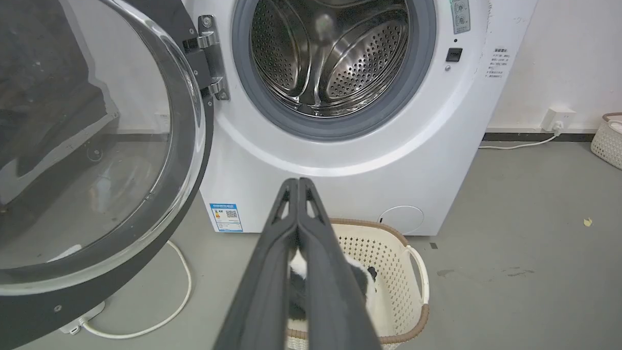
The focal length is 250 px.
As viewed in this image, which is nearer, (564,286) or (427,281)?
(427,281)

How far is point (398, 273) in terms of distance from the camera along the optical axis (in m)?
0.516

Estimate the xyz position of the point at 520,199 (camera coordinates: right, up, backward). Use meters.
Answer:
(0.707, -0.082, -0.821)

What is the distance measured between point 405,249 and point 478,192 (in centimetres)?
52.4

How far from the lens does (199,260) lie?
0.637 m

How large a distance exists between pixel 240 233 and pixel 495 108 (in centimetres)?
66.2

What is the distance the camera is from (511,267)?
2.063 ft

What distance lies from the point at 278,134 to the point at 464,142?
0.376m

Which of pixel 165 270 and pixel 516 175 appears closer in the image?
pixel 165 270

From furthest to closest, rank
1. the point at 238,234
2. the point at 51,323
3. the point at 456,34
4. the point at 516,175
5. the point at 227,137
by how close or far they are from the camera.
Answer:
the point at 516,175, the point at 238,234, the point at 227,137, the point at 456,34, the point at 51,323

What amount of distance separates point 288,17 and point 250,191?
457mm

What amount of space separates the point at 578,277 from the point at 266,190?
826mm

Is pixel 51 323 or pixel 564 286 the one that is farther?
pixel 564 286

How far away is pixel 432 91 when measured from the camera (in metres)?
0.465

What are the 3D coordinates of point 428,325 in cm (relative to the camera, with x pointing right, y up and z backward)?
(25.8, -32.7, -52.1)

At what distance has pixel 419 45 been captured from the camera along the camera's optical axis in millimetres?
421

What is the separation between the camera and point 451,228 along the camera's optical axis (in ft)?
2.404

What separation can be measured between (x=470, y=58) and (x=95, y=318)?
3.050ft

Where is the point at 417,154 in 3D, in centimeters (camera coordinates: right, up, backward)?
(22.2, 4.3, -51.8)

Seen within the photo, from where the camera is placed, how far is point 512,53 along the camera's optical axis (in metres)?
0.407

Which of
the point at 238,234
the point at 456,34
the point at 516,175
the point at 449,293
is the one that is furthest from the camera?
the point at 516,175

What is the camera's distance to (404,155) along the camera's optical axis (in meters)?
0.519

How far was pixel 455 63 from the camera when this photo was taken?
17.14 inches
